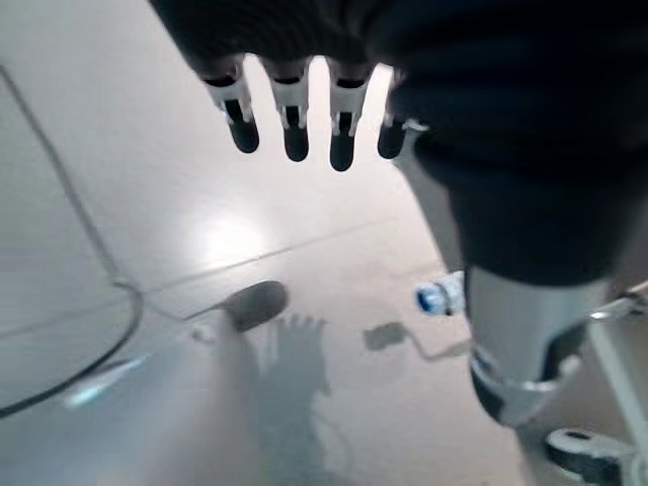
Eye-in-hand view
Between pixel (x=479, y=137) and pixel (x=606, y=419), the object deeper in the scene is pixel (x=606, y=419).
Between pixel (x=489, y=248) and pixel (x=282, y=316), the object deeper in the scene is pixel (x=282, y=316).
Between pixel (x=87, y=252) and pixel (x=429, y=167), the object deeper in the scene is pixel (x=87, y=252).
Pixel (x=540, y=296) appears at a camera distance of 120 millimeters.
The distance separating pixel (x=540, y=296) and pixel (x=606, y=419) is roughly 838 millimeters.
A string stretched from pixel (x=282, y=316) to pixel (x=479, y=137) would measure 555 millimeters.
A straight line from pixel (x=429, y=167) to pixel (x=489, y=248) would be 37 millimeters long.
